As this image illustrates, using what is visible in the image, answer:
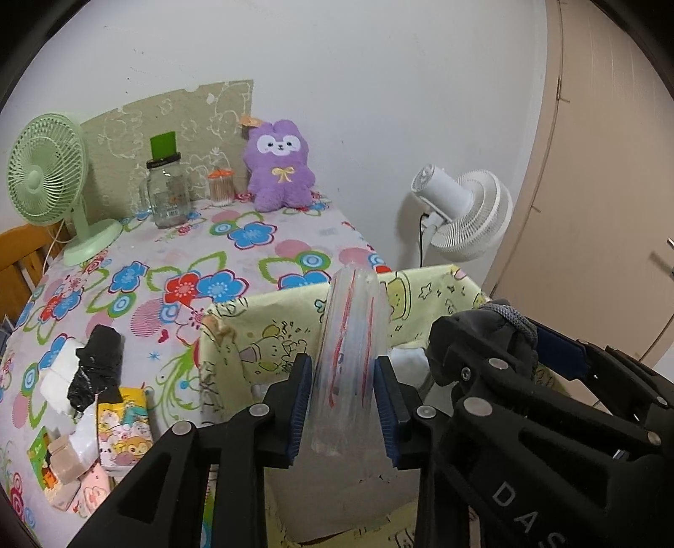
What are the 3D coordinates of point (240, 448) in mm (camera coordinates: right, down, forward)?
(-27, 42, 58)

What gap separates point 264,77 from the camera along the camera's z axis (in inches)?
15.83

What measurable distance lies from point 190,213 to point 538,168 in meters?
1.19

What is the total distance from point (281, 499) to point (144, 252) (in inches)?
16.76

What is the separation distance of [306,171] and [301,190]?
1.72 inches

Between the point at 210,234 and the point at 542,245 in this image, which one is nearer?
the point at 210,234

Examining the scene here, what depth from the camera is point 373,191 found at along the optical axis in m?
0.70

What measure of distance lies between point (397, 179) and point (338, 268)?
1.621 feet

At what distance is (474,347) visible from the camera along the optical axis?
89 millimetres

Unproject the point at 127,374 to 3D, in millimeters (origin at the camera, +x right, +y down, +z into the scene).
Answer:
(-216, 81, 189)

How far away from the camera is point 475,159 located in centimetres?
72.1

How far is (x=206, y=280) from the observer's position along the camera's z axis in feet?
1.01

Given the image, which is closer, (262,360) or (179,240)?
(262,360)

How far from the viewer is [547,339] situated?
0.334 feet

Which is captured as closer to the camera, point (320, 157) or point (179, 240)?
point (179, 240)

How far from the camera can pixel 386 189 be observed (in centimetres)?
71.0

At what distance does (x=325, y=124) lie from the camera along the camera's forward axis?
530mm

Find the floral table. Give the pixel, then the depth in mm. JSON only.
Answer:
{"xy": [236, 248], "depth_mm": 369}

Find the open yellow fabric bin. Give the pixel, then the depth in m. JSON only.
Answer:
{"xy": [425, 290], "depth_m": 0.200}
